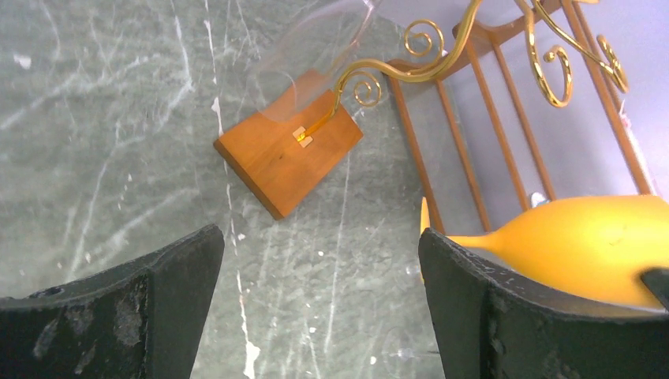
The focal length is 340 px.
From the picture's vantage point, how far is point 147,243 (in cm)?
32.7

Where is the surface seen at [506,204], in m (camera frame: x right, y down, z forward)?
(0.373, 0.027, 0.733)

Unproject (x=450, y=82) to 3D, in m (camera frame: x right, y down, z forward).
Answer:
(0.286, -0.266, 0.828)

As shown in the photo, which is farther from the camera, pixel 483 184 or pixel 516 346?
pixel 483 184

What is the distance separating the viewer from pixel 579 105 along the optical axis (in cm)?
67.6

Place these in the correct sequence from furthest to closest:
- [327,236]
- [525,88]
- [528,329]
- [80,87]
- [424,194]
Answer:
1. [525,88]
2. [424,194]
3. [327,236]
4. [80,87]
5. [528,329]

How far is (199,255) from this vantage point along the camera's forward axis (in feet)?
0.40

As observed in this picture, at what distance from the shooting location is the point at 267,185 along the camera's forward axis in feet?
1.33

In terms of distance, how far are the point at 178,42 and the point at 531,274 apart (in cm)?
44.4

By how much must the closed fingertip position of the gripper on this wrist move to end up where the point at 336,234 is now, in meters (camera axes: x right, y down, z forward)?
(0.010, 0.043, 0.328)

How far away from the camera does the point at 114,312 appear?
76 millimetres

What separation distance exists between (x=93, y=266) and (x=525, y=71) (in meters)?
0.85

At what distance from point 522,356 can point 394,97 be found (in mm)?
640

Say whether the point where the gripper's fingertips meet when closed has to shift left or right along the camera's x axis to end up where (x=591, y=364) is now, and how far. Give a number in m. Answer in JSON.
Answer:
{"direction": "right", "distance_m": 0.047}

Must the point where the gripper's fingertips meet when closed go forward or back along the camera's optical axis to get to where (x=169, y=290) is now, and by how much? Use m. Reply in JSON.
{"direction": "back", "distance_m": 0.049}

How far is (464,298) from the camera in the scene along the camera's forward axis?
0.10 meters

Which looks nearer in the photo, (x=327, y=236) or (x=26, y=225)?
(x=26, y=225)

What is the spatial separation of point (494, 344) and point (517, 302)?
16 mm

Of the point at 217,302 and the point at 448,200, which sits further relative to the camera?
the point at 448,200

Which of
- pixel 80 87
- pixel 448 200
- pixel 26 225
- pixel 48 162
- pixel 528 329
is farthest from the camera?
pixel 448 200

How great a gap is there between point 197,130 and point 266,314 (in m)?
0.22

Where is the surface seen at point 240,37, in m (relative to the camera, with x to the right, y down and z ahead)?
(-0.130, -0.215, 0.473)

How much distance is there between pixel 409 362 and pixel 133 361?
483mm

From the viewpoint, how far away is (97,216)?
0.31 meters

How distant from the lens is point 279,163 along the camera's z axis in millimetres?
427

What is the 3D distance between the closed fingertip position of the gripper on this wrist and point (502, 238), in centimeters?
18.8

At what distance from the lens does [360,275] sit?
0.48 metres
